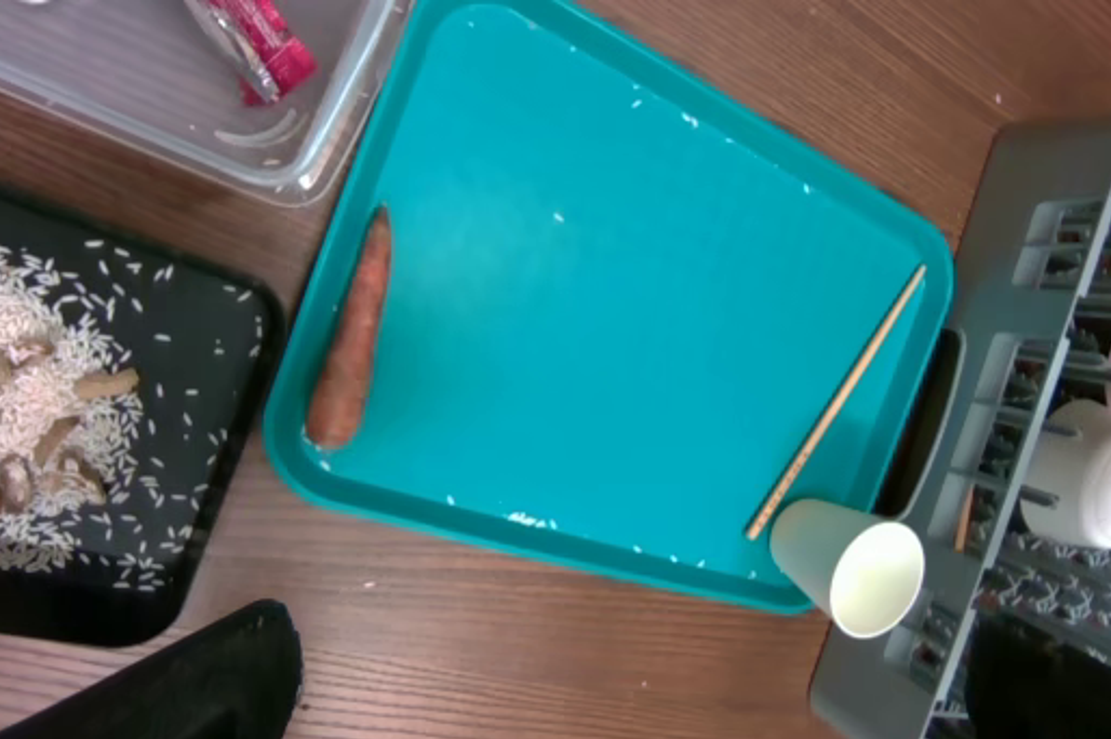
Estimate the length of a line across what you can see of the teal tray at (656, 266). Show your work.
Physical span ≈ 30.3 cm
Edge pixels: (530, 555), (707, 86)
Span in pixels = √((707 - 530)² + (555 - 86)²) = 501 px
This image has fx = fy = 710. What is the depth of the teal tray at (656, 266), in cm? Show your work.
Depth = focal length × physical span / span in pixels = 710 × 30.3 / 501 = 42.9 cm
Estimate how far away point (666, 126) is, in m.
0.43
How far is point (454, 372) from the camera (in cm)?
40.0
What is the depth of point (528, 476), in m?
0.43
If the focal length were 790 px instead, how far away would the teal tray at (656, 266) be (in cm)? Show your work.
Depth = focal length × physical span / span in pixels = 790 × 30.3 / 501 = 47.8 cm
